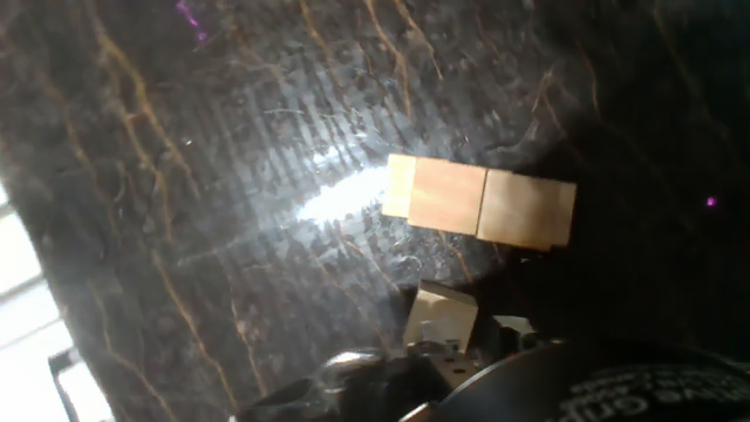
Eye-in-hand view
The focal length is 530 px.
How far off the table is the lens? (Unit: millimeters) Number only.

285

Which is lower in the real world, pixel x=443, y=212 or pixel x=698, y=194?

pixel x=698, y=194

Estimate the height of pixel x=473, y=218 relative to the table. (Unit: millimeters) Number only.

58

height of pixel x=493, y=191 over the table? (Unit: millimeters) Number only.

57

